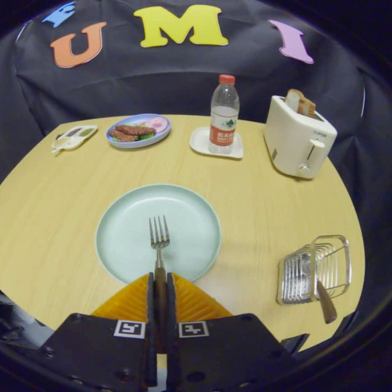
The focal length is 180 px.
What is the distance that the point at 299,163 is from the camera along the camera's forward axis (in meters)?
0.35

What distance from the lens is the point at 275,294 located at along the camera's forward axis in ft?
0.71

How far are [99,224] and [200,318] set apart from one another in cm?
25.9

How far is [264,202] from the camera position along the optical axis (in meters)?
0.34

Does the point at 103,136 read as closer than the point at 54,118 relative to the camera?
Yes

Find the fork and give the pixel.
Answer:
[159,239]

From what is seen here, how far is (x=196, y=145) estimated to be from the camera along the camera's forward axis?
18.28 inches

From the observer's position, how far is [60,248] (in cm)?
25.0

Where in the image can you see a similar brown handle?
(326, 305)

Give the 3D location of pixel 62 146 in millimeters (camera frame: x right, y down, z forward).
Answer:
(-458, -211, 463)

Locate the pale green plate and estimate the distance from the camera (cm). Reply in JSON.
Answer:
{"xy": [126, 234], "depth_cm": 28.2}

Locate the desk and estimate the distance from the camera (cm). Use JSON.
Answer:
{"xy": [56, 206], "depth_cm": 31.9}

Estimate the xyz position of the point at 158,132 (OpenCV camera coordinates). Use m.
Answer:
(-0.108, -0.226, 0.501)

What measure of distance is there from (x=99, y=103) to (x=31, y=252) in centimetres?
77.4

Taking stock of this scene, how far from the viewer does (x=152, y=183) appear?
375mm

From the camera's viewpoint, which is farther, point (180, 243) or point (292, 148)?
point (292, 148)

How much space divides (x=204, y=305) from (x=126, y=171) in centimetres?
38.6

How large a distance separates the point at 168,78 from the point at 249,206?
0.64 metres

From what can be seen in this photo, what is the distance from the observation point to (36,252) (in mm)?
230

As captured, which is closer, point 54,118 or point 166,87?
point 166,87

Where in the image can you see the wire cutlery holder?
(314, 267)

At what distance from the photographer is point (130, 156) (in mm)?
440
